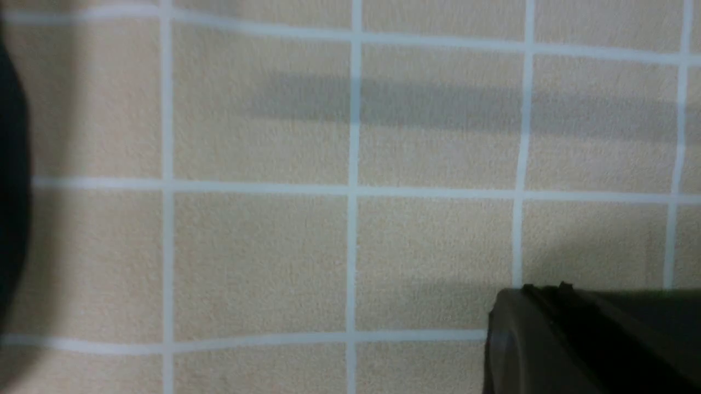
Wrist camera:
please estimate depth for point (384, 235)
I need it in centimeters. 13 cm
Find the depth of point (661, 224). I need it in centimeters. 14 cm
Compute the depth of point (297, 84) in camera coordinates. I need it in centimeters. 12 cm
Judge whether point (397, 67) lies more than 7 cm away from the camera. yes
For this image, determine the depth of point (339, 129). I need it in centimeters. 13 cm
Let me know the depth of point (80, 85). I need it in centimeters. 12 cm
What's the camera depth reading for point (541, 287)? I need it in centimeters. 13 cm
